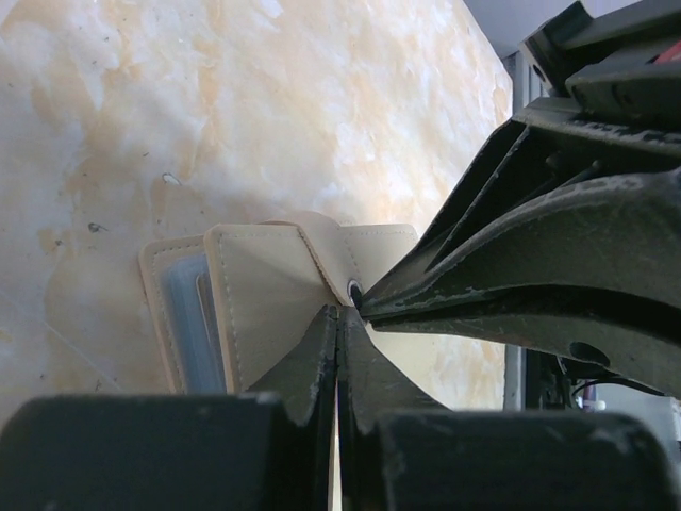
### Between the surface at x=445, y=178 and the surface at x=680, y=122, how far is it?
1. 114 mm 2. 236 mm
2.

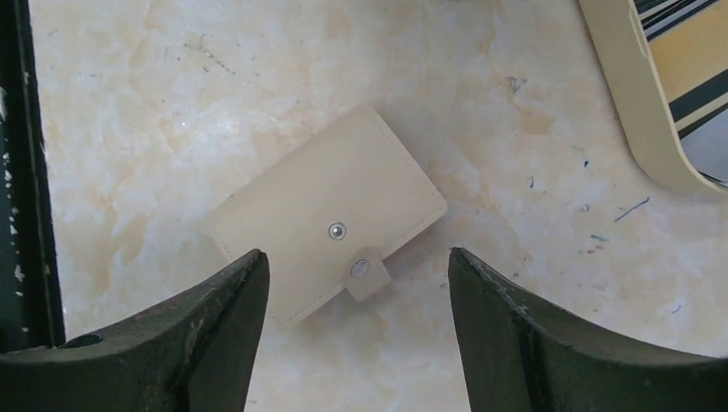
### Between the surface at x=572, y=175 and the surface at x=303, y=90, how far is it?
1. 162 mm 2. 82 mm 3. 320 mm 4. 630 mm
1.

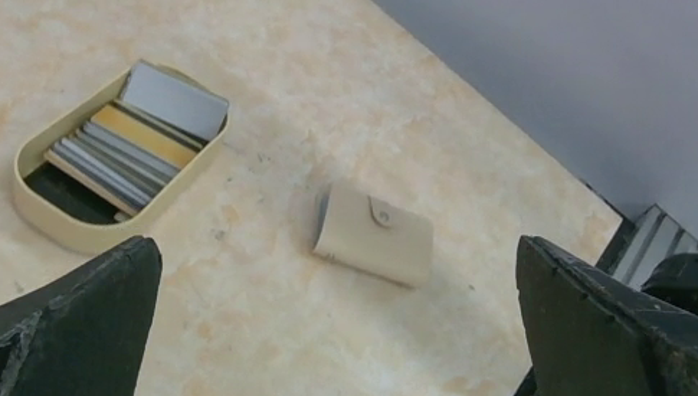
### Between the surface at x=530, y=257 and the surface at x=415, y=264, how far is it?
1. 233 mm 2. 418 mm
2.

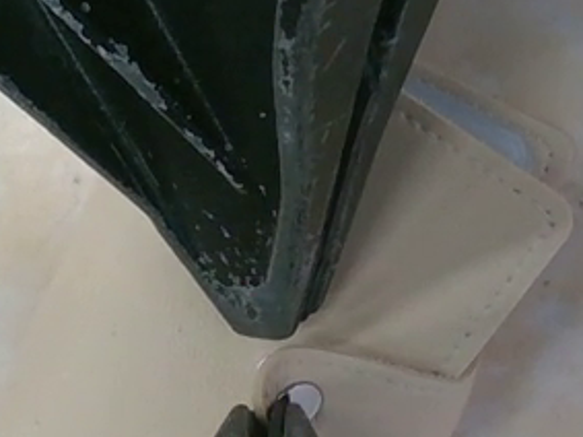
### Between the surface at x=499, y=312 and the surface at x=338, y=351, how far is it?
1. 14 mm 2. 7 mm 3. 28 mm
3.

